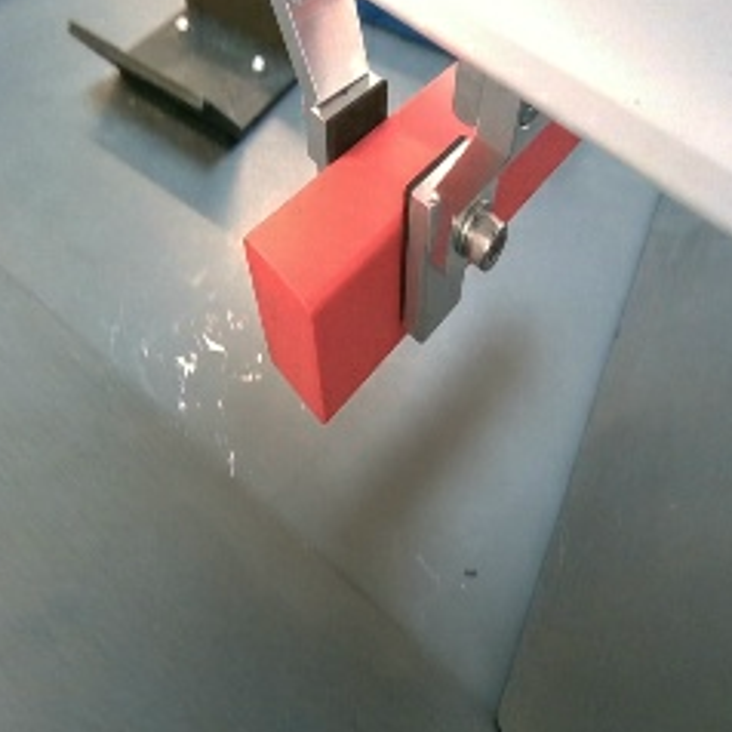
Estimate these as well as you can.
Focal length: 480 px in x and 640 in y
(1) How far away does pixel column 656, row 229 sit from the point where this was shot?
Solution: 28.0 centimeters
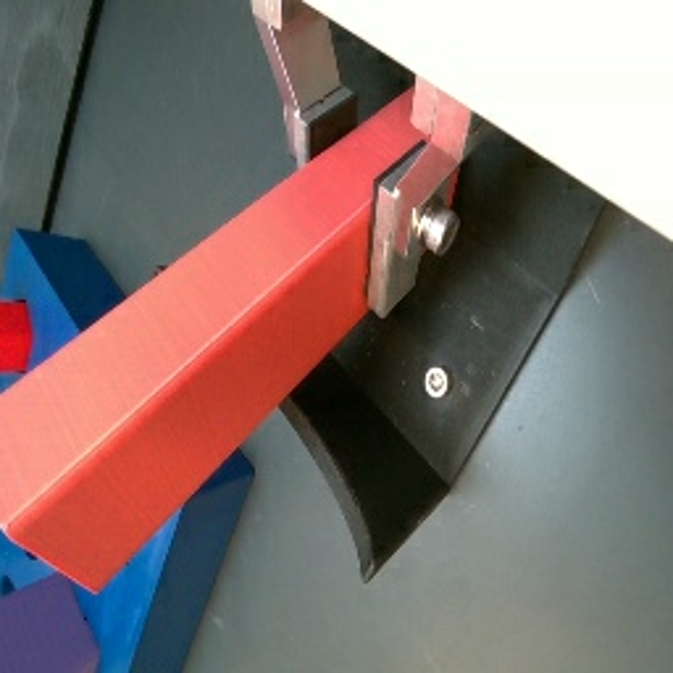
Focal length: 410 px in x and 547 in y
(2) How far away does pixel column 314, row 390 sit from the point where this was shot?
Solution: 16.6 centimeters
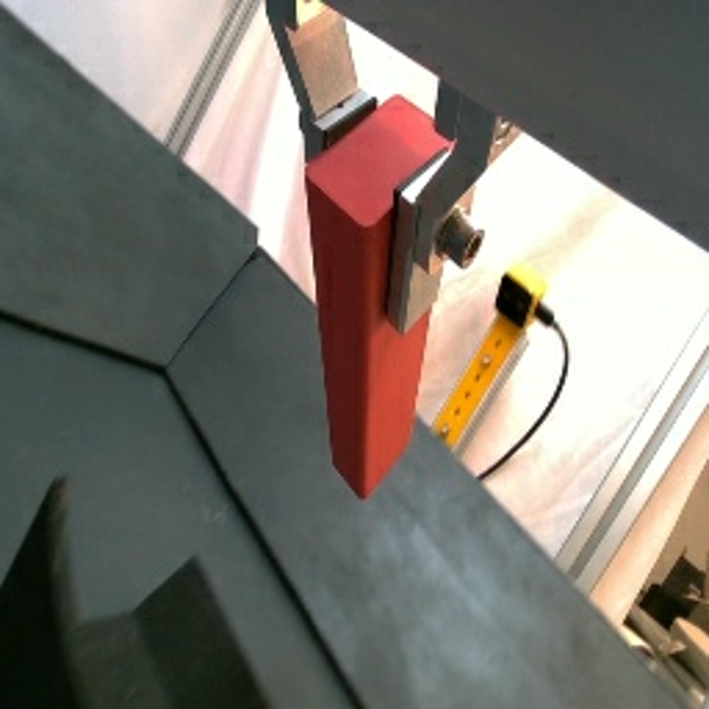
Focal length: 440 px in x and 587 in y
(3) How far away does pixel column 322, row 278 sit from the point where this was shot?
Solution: 14.3 centimeters
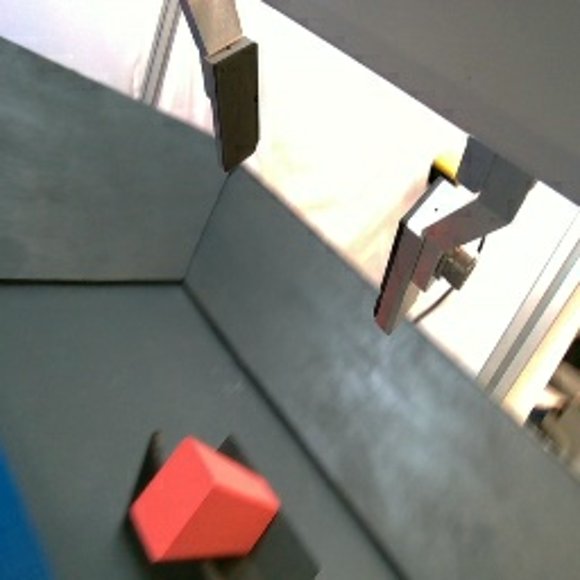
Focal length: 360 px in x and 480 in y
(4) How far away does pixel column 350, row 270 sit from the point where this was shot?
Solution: 54.8 centimeters
